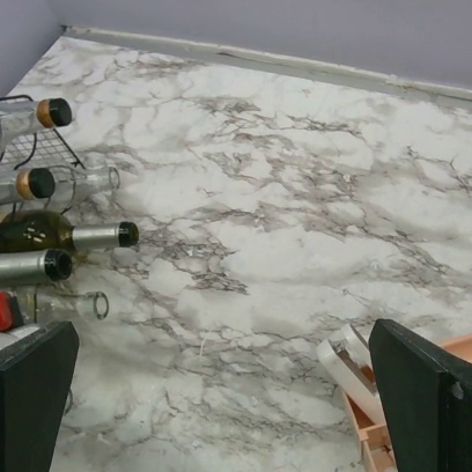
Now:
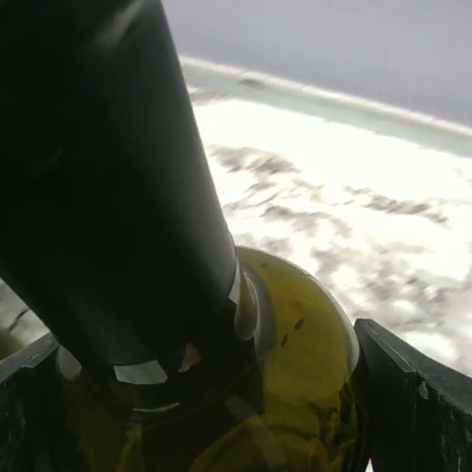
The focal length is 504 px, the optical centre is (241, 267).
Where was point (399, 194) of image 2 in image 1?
[328, 119]
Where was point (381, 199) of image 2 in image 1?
[315, 123]
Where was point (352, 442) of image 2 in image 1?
on the gripper
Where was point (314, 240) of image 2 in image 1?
[268, 152]
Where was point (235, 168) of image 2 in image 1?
[213, 110]
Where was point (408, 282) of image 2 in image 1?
[332, 173]
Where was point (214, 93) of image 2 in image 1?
[197, 62]
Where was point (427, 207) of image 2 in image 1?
[347, 126]
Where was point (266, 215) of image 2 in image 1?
[235, 139]
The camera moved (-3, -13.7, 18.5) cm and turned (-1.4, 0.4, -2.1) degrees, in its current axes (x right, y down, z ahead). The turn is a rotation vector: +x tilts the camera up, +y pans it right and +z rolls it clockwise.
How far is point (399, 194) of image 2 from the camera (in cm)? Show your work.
Match in image 1: (328, 119)
Lens distortion: small
With the camera's turn undone = (328, 119) rotated by (1.4, -0.4, 2.1) degrees = (331, 109)
Parallax in y = 109 - 194 = -85 px
Pixels from centre = 109 - 267 = -158 px
Depth = (focal length * move down - pixels from centre * move ahead) / parallax = (504 * (-13.7) - (-158) * 18.5) / (-85) = (-6904.8 - (-2923)) / (-85) = -3981.8 / (-85) = 46.8 cm
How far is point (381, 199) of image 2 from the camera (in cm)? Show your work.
Match in image 1: (315, 123)
Lens distortion: small
With the camera's turn undone = (315, 123) rotated by (1.4, -0.4, 2.1) degrees = (317, 113)
Parallax in y = 113 - 199 = -86 px
Pixels from centre = 113 - 267 = -154 px
Depth = (focal length * move down - pixels from centre * move ahead) / parallax = (504 * (-13.7) - (-154) * 18.5) / (-86) = (-6904.8 - (-2849)) / (-86) = -4055.8 / (-86) = 47.2 cm
